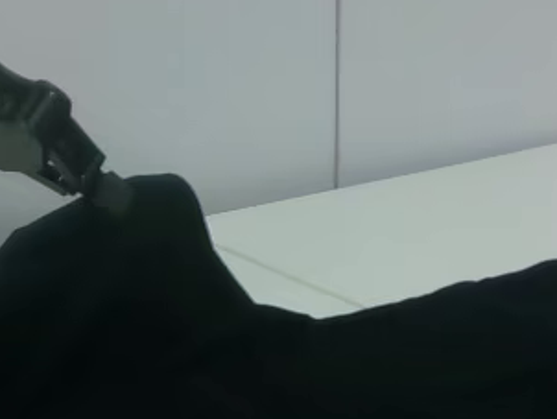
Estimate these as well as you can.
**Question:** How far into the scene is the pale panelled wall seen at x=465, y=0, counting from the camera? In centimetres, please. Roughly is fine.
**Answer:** Approx. 103cm.

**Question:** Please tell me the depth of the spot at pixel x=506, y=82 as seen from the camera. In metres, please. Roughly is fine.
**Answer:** Approx. 1.08m.

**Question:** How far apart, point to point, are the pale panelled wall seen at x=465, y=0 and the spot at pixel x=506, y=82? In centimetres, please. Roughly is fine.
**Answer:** Approx. 9cm.

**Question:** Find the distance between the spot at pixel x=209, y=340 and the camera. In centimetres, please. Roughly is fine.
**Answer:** Approx. 60cm.

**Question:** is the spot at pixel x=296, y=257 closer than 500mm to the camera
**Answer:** Nope.

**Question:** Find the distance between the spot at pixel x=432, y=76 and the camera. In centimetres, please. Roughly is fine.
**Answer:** Approx. 103cm.

